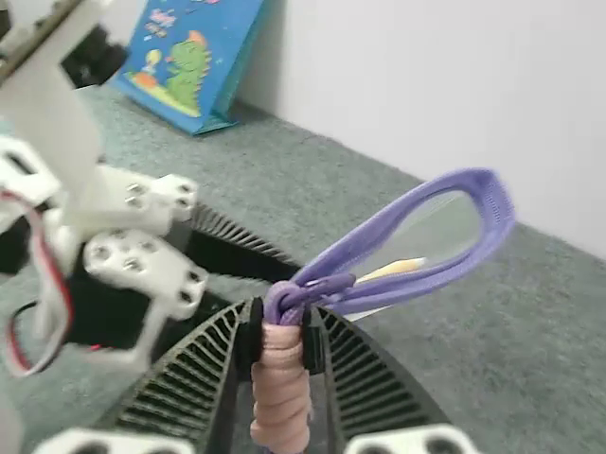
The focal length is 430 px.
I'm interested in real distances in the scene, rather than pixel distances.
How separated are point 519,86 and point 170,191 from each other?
1.399 feet

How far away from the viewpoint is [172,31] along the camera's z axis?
61.6 centimetres

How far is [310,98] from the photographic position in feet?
2.051

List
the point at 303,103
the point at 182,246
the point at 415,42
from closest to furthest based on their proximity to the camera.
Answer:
1. the point at 182,246
2. the point at 415,42
3. the point at 303,103

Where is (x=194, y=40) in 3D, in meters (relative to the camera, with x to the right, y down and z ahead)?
(-0.164, -0.261, 0.597)

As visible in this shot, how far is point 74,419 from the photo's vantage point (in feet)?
0.916

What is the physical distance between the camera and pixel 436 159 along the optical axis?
0.554 metres

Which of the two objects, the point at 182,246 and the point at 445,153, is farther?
the point at 445,153

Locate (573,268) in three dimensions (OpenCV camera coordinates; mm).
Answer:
(283, 44, 465)

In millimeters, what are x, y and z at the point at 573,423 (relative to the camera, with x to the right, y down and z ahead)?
(195, 146, 318)

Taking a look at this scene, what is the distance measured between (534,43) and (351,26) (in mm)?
215

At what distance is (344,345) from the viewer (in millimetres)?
108

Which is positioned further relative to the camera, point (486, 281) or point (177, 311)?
point (486, 281)

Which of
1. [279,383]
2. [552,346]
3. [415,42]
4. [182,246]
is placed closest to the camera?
[279,383]

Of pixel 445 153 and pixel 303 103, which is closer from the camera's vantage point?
pixel 445 153

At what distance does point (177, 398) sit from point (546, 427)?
32.1cm

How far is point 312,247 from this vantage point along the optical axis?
0.441m

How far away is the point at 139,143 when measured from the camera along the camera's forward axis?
1.845 ft

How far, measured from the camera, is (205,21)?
0.590 metres

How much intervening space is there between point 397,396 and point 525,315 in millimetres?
364

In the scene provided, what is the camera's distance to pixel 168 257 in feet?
0.482

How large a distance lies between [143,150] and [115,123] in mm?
88

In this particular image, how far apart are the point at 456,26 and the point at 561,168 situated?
19.5 cm
